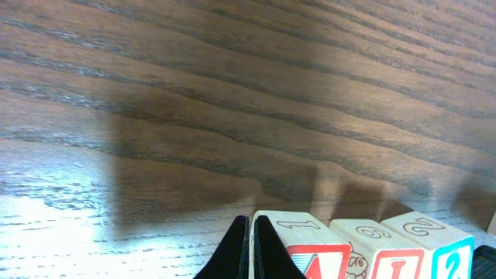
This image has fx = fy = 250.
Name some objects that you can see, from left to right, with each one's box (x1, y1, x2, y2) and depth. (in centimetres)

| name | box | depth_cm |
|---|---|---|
| wooden alphabet block | [253, 211, 351, 279] | 8.8 |
| wooden alphabet block | [329, 219, 425, 279] | 10.0 |
| wooden alphabet block | [381, 212, 474, 279] | 11.4 |

